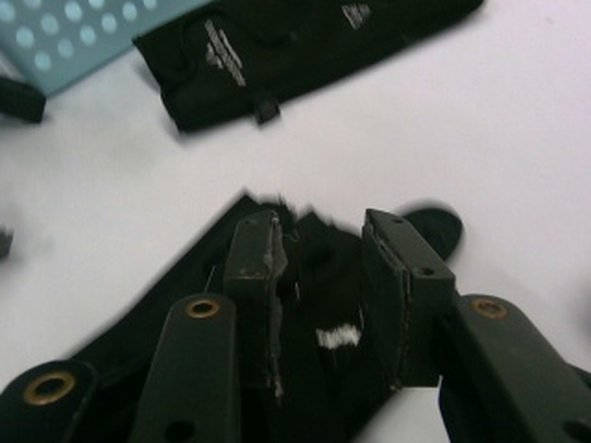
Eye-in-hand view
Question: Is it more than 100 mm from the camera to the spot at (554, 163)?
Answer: Yes

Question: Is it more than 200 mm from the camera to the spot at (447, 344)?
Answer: No

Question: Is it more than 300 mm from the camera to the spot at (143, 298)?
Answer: No

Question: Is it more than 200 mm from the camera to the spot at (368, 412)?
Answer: No

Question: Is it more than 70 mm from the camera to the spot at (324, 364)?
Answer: Yes

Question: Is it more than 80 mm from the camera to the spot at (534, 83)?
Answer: Yes

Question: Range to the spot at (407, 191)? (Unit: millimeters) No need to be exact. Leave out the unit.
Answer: 180

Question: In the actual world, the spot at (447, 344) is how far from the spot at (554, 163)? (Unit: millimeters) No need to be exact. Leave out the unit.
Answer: 148

